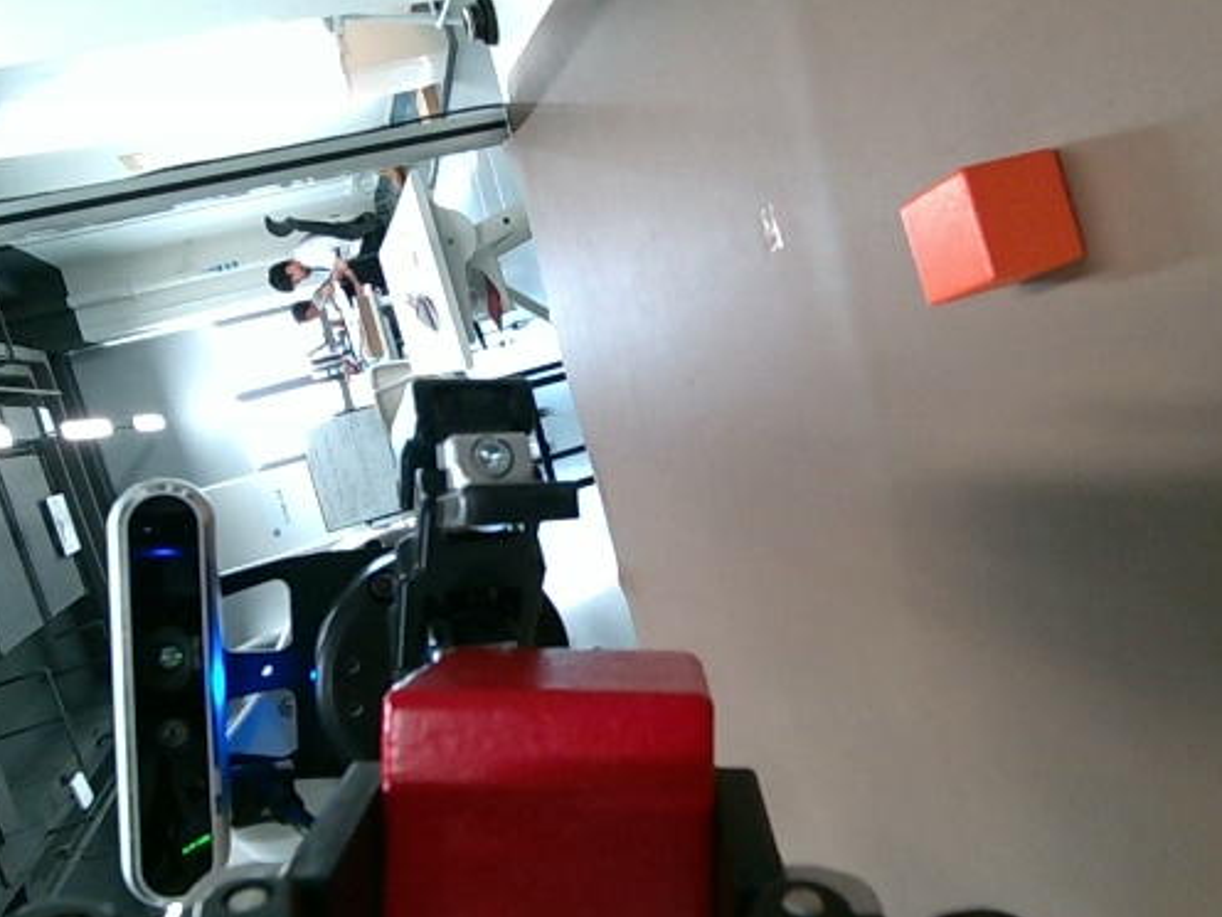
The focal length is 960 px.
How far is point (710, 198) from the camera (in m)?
0.752
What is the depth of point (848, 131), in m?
0.550
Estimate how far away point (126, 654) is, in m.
0.233
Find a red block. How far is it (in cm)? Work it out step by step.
Position in the image: (996, 223)
Endpoints: (973, 165), (1006, 281)
Size in the image = sqrt((1006 - 973)^2 + (281 - 165)^2) = 121 px
True size ≈ 5.0 cm
Depth = focal length * true size / size in the image = 960 * 5.0 / 121 = 39.7 cm
